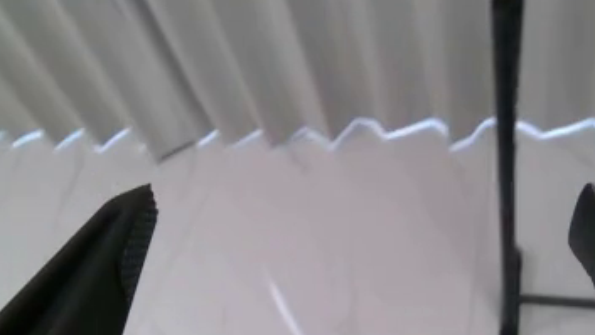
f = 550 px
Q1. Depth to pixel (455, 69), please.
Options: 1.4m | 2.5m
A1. 1.4m

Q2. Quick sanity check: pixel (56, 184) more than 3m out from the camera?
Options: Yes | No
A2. No

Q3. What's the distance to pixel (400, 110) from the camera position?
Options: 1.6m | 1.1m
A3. 1.6m

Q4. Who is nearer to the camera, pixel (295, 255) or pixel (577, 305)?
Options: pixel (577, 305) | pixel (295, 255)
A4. pixel (577, 305)

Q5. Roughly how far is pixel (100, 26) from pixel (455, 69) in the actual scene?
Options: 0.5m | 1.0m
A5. 1.0m

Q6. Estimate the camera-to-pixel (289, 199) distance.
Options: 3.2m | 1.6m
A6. 1.6m

